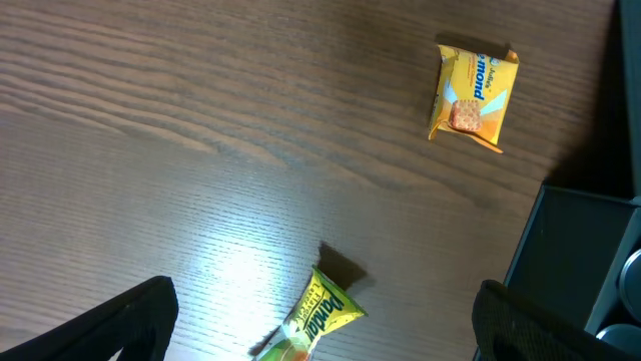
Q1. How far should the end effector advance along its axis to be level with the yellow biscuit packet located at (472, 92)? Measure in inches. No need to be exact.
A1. 7in.

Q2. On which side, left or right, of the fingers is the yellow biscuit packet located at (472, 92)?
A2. Right.

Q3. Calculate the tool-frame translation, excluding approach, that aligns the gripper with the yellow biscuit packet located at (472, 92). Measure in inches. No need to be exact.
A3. Right: 4in, up: 1in.

